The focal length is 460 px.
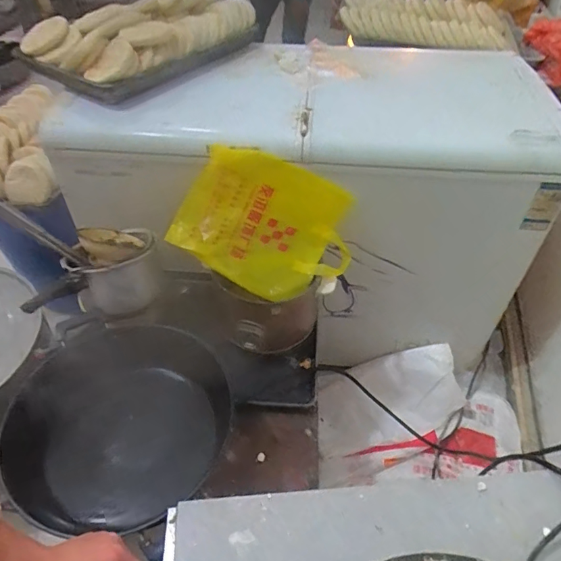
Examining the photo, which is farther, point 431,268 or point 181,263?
point 431,268

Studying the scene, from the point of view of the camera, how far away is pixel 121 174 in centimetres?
103.0

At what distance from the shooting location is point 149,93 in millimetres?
996

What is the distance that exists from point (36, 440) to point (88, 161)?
570mm

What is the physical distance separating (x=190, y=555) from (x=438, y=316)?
1.004m

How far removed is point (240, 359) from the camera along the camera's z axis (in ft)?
3.542

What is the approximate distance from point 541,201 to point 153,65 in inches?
35.28

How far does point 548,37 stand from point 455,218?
25.56 inches

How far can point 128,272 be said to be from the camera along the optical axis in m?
1.026

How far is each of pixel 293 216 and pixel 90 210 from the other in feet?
1.815

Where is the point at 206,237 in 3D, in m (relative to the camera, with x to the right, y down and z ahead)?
(-0.163, -0.095, 1.003)

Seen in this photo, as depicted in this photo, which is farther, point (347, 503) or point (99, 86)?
point (99, 86)

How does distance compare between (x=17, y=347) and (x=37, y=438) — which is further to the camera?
(x=17, y=347)

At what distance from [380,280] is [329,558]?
0.818m

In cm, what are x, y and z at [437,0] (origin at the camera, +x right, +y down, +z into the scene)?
(49.0, -87.3, 141.9)

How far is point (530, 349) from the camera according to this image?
1.486 m

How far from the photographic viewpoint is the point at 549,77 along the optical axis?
1.249 meters

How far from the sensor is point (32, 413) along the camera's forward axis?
73.3 centimetres

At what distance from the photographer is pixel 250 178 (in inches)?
39.08

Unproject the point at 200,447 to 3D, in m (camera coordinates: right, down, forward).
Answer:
(-0.145, 0.302, 0.822)

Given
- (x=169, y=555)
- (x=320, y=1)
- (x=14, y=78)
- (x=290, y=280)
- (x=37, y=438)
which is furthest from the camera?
(x=320, y=1)

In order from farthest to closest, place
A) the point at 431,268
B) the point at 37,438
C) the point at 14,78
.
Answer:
the point at 14,78 > the point at 431,268 > the point at 37,438

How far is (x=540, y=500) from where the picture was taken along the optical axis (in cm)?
56.7
